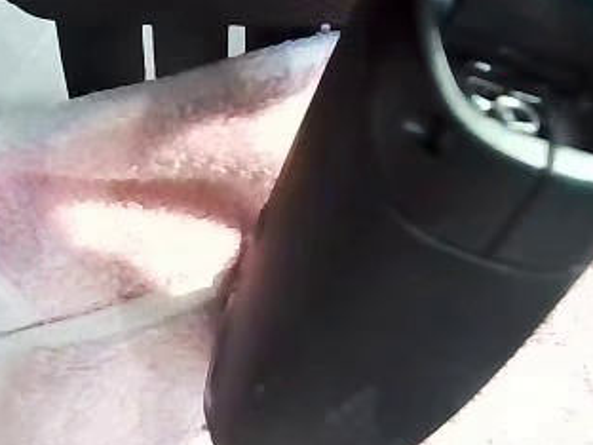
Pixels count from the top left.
range to the point at [259, 421]:
8.8 centimetres
the point at [249, 2] depth estimate:
6.9 centimetres
depth to the point at [544, 303]:
6.5 centimetres
